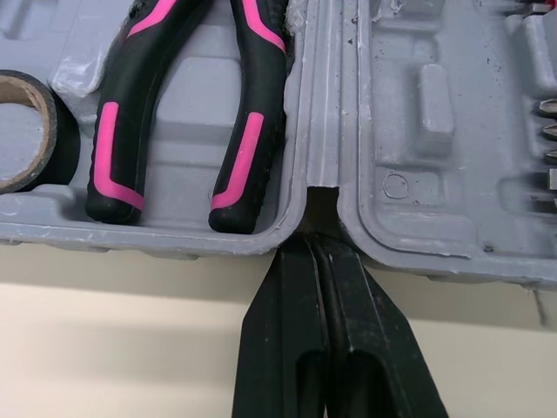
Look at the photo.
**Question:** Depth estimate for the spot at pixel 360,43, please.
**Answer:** approx. 9.7 centimetres

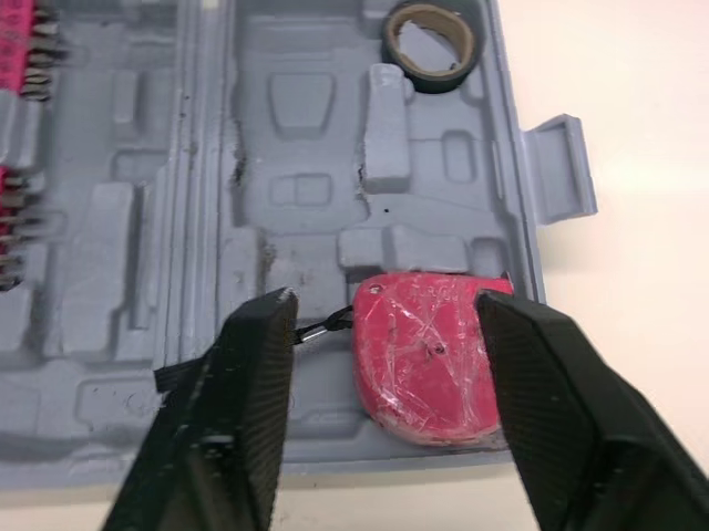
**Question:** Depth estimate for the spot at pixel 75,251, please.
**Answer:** approx. 15.2 centimetres

